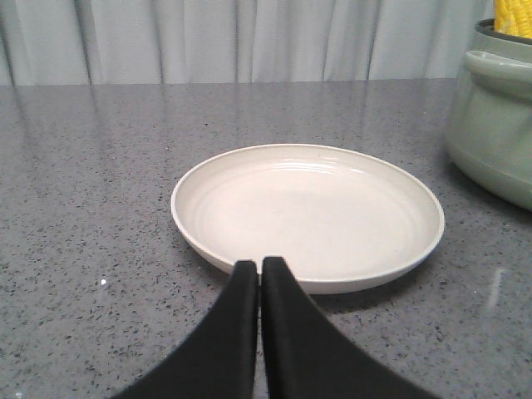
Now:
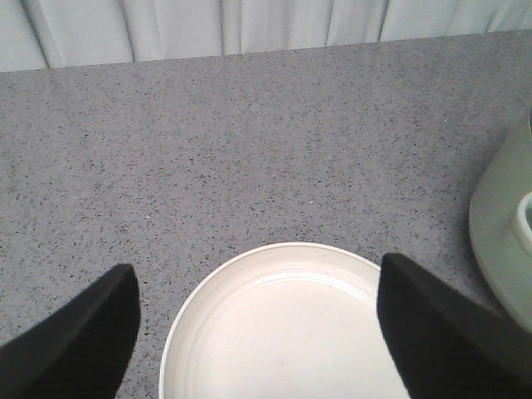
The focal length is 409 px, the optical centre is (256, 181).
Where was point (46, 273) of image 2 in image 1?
[74, 173]
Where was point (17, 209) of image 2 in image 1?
[53, 144]
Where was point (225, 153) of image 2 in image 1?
[235, 125]
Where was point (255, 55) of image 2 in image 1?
[263, 84]
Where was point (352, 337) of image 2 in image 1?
[344, 203]
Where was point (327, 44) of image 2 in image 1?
[323, 79]
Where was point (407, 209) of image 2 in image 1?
[393, 153]
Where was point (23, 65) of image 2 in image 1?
[70, 80]
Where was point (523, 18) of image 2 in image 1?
hidden
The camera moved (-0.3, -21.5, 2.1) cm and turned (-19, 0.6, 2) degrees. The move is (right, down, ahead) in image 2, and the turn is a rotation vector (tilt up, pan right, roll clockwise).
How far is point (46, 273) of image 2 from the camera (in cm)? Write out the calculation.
Match in image 1: (74, 173)
Lens distortion: small
Without the rotation = (74, 173) rotated by (19, -0.6, -2) degrees = (55, 38)
Parallax in y = 38 - 273 = -235 px
Pixels from centre = 38 - 181 = -143 px
Depth = (focal length * move down - pixels from centre * move ahead) / parallax = (409 * (-21.5) - (-143) * 2.1) / (-235) = (-8793.5 - (-300.3)) / (-235) = -8493.2 / (-235) = 36.1 cm
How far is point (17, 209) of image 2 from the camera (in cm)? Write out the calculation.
Match in image 1: (53, 144)
Lens distortion: small
Without the rotation = (53, 144) rotated by (19, -0.6, -2) degrees = (26, 5)
Parallax in y = 5 - 209 = -204 px
Pixels from centre = 5 - 181 = -176 px
Depth = (focal length * move down - pixels from centre * move ahead) / parallax = (409 * (-21.5) - (-176) * 2.1) / (-204) = (-8793.5 - (-369.6)) / (-204) = -8423.9 / (-204) = 41.3 cm
